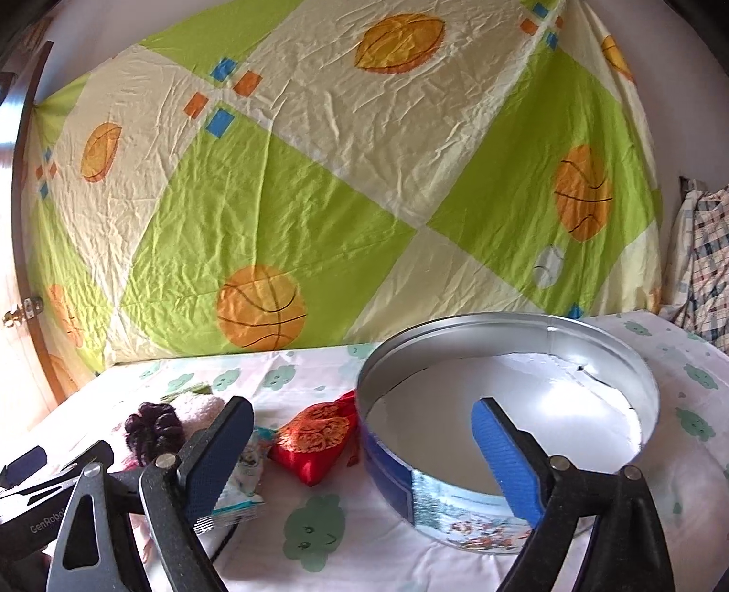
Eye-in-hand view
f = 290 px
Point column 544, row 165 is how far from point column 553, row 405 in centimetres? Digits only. 36
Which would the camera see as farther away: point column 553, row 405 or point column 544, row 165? point column 544, row 165
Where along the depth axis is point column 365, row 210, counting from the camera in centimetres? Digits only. 38
